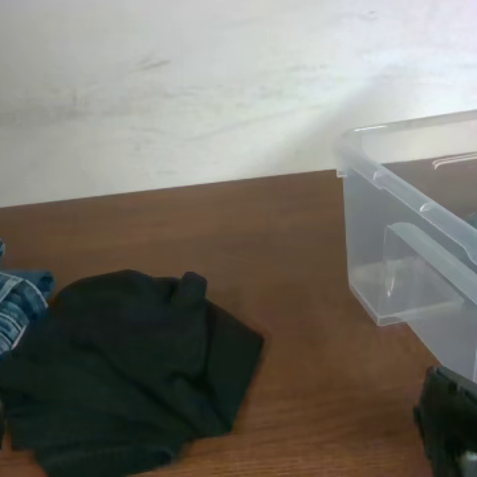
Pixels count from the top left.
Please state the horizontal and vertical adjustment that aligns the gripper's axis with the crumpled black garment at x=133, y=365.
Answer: 5.5 cm to the left, 13.5 cm down
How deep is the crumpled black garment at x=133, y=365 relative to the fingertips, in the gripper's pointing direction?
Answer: 15.6 cm
